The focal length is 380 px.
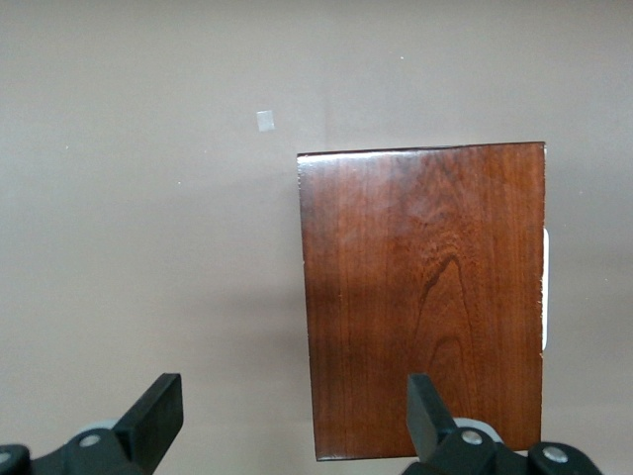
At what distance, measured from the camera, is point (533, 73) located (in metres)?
0.582

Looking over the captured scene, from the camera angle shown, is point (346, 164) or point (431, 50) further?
point (431, 50)

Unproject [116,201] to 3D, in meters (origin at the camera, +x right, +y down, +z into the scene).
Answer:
(-0.322, -0.064, 0.604)

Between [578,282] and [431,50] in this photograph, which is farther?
[578,282]

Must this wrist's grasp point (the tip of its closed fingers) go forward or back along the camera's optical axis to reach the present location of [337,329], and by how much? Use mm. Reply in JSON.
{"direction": "forward", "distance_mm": 247}

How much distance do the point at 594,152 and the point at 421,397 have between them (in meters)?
0.642

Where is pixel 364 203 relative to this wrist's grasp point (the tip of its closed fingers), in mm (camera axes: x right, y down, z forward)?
(57, -102, 232)

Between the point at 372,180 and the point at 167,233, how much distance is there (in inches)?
14.56

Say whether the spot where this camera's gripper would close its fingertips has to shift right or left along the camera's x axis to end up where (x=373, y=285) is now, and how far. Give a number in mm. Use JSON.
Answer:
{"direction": "right", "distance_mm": 67}

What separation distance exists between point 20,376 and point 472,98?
86.1 centimetres

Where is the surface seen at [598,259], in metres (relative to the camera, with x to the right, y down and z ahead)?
(0.451, 0.029, 0.613)

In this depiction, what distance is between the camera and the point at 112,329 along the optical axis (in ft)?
2.056

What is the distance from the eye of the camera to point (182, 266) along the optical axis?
616 millimetres

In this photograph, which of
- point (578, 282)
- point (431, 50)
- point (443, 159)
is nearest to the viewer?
point (443, 159)

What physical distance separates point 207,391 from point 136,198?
336mm

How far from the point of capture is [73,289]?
62.0 cm

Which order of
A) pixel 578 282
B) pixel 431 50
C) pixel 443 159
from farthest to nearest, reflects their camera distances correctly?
pixel 578 282 > pixel 431 50 > pixel 443 159

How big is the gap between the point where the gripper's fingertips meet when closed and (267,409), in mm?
531

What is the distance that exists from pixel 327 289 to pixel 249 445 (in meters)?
0.405

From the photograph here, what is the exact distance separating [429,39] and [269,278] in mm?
444

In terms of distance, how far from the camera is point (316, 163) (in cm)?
39.3

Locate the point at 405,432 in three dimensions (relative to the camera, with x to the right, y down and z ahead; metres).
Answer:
(0.095, 0.212, 0.423)

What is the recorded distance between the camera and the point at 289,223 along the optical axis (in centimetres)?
60.8

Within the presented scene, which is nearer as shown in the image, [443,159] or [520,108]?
[443,159]

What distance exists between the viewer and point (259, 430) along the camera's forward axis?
0.646m

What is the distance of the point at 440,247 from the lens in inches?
15.82

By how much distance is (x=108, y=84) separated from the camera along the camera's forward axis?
23.00 inches
